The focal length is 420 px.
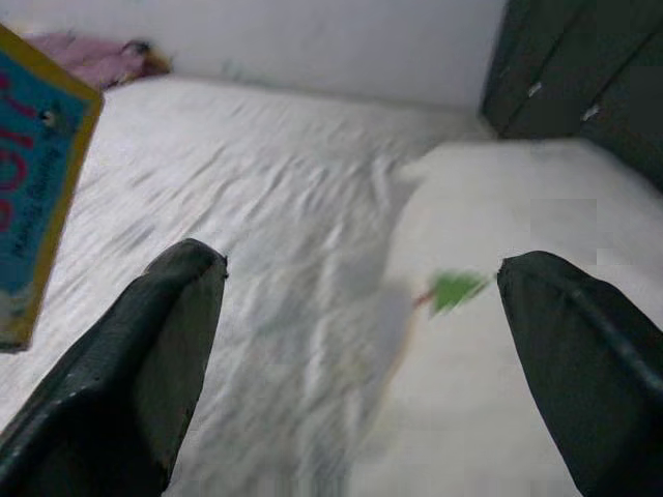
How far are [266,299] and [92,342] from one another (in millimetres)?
437

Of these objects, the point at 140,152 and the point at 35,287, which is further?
the point at 140,152

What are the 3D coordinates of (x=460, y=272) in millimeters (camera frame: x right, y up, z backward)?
(104, -24, -341)

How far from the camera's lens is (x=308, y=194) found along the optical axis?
0.755 metres

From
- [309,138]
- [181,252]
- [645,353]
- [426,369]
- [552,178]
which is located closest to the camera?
[645,353]

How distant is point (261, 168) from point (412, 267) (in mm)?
524

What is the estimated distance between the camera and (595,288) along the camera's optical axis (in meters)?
0.076

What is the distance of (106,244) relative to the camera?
55.7cm

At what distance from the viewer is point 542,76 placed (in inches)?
34.52

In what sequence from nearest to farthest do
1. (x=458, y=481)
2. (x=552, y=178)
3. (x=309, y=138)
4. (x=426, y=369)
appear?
(x=458, y=481) → (x=426, y=369) → (x=552, y=178) → (x=309, y=138)

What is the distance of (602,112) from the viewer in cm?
64.5

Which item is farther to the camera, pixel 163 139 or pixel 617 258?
pixel 163 139

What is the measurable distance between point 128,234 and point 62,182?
1.124 ft

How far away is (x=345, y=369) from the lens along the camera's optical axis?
0.420 meters

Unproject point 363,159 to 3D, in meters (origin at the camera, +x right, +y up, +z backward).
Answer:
(0.070, 0.184, -0.928)

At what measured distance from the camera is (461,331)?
297 mm

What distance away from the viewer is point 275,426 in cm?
35.8

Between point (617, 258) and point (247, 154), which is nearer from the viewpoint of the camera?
point (617, 258)

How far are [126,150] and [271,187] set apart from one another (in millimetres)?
328

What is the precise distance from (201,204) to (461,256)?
46.1 centimetres

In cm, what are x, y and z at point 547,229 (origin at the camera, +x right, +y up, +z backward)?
(17.8, 1.2, -34.7)

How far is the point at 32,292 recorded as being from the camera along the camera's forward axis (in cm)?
25.3

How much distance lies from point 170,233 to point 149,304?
0.566 m
